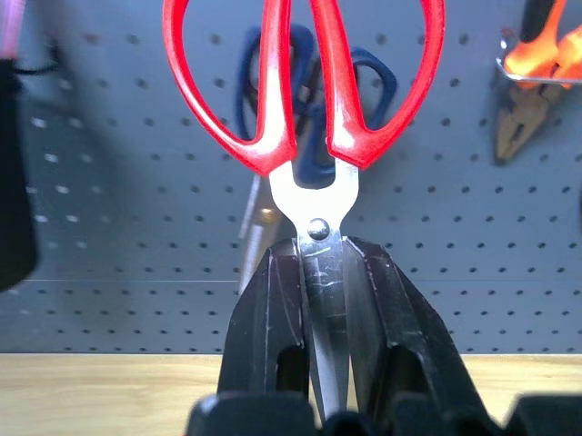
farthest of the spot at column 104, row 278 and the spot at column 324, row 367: spot at column 104, row 278
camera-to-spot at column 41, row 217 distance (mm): 277
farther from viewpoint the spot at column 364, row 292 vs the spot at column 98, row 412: spot at column 98, row 412
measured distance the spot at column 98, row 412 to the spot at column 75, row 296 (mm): 105
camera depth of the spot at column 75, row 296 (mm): 324
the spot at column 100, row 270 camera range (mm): 307
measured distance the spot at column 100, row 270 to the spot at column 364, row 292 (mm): 293
